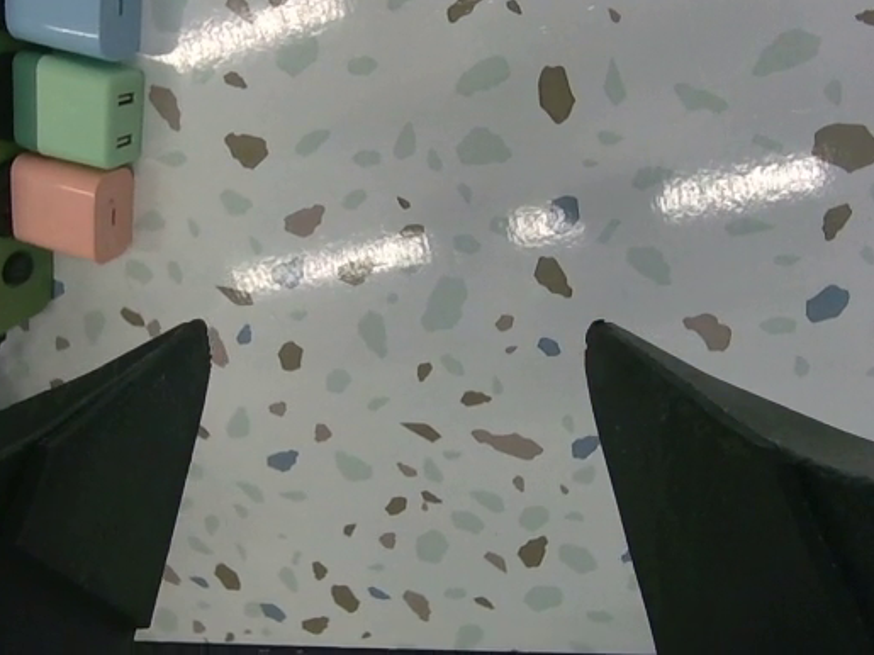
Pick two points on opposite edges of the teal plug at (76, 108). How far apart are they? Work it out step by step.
Real size ≈ 4.2 cm
Opposite edges: (68, 159), (85, 59)
Size in pixels = √((85 - 68)² + (159 - 59)²) = 101 px
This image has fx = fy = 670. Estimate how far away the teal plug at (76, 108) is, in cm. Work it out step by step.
Depth = focal length × real size / size in pixels = 670 × 4.2 / 101 = 27.9 cm
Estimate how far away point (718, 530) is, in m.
0.09
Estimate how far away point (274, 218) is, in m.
0.29
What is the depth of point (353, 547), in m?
0.34
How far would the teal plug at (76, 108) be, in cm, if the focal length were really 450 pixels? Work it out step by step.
Depth = focal length × real size / size in pixels = 450 × 4.2 / 101 = 18.7 cm
